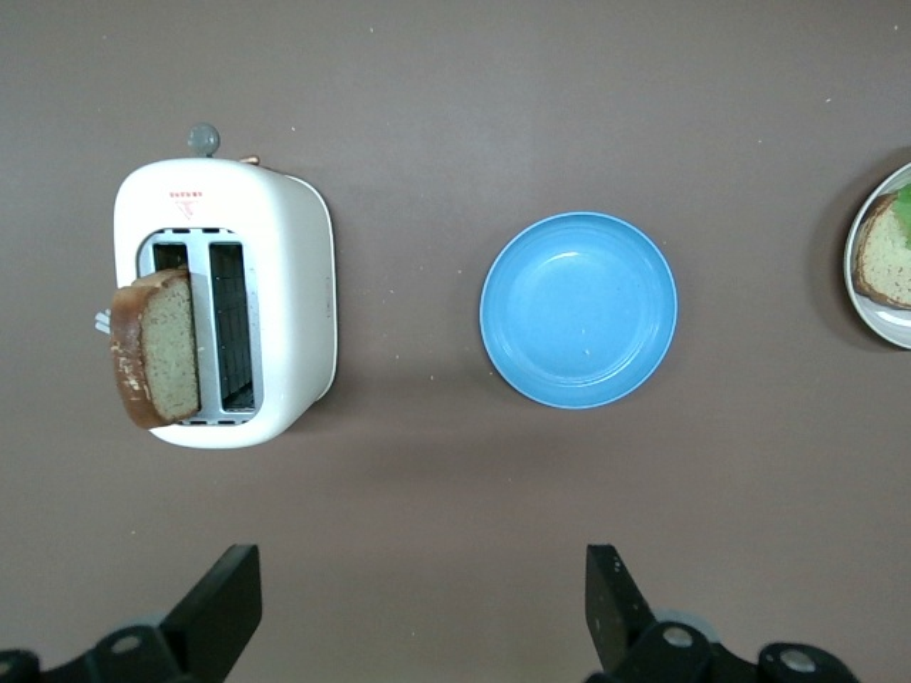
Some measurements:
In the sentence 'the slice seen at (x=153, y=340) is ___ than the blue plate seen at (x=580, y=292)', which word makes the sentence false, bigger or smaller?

bigger

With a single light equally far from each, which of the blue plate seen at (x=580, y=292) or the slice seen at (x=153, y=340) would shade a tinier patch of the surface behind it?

the slice

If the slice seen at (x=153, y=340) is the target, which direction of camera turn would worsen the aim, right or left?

right

